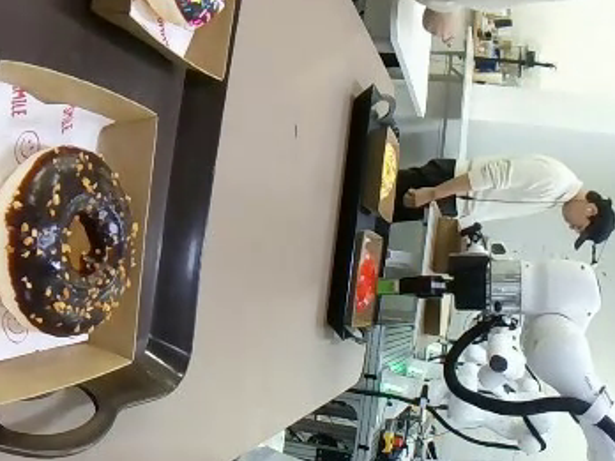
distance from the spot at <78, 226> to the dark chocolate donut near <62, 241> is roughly 2.8 cm
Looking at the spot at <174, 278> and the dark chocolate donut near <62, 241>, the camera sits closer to the dark chocolate donut near <62, 241>.
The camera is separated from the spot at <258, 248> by 65.9 cm.
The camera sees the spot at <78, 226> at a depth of 31.0 cm.
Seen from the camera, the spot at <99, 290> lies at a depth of 31.1 cm.
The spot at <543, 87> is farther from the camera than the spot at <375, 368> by 170.6 cm.
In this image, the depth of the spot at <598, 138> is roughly 428.4 cm.
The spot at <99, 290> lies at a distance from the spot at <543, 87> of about 473.8 cm.
